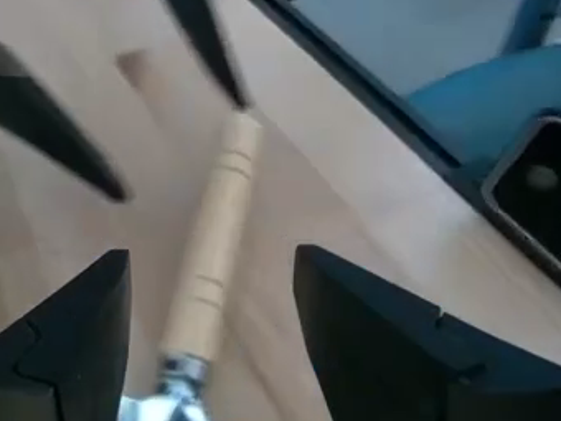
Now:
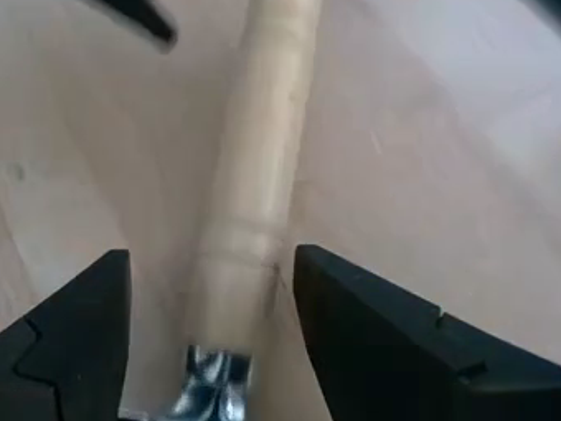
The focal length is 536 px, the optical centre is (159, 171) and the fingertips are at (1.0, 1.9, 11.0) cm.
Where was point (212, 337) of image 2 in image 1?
[181, 350]
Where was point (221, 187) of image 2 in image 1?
[186, 260]
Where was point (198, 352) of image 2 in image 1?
[167, 359]
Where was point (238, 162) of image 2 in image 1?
[196, 245]
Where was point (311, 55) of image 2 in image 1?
[249, 181]
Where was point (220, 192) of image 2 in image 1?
[186, 264]
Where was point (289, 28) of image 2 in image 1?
[235, 165]
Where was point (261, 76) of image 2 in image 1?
[212, 195]
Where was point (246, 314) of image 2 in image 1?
[206, 337]
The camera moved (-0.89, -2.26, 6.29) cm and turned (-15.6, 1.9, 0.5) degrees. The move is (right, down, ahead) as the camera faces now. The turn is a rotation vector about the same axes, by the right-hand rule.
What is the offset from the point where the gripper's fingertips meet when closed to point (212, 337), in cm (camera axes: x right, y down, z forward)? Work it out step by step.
In image 1: (181, 350)
Lens distortion: small
Without the rotation = (181, 350) rotated by (15.6, -1.9, -0.5) degrees = (163, 198)
Parallax in y = 198 - 337 = -139 px
Pixels from centre = 198 - 171 = 27 px
Depth = (focal length * move down - pixels from centre * move ahead) / parallax = (536 * (-2.26) - 27 * 6.29) / (-139) = (-1211.36 - 169.83) / (-139) = -1381.19 / (-139) = 9.9 cm
Right of the camera = (x - centre x) * depth / focal length = (212 - 159) * 9.9 / 536 = 1.0 cm
Down from the camera = (y - centre y) * depth / focal length = (337 - 171) * 9.9 / 536 = 3.1 cm
From the fingertips = (right, down, depth) - fingertips = (1.0, 3.1, 9.9) - (1.0, 1.9, 11.0) = (0.0, 1.2, -1.1) cm
Between the fingers? yes
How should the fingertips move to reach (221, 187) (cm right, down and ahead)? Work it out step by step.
In image 1: (186, 260)
Lens distortion: small
Without the rotation = (186, 260) rotated by (15.6, -1.9, -0.5) degrees = (168, 113)
Parallax in y = 113 - 187 = -74 px
Pixels from centre = 113 - 171 = -58 px
Depth = (focal length * move down - pixels from centre * move ahead) / parallax = (536 * (-2.26) - (-58) * 6.29) / (-74) = (-1211.36 - (-364.82)) / (-74) = -846.54 / (-74) = 11.4 cm
Right of the camera = (x - centre x) * depth / focal length = (221 - 159) * 11.4 / 536 = 1.3 cm
Down from the camera = (y - centre y) * depth / focal length = (187 - 171) * 11.4 / 536 = 0.3 cm
From the fingertips = (right, down, depth) - fingertips = (1.3, 0.3, 11.4) - (1.0, 1.9, 11.0) = (0.3, -1.6, 0.4) cm
Between the fingers? maybe
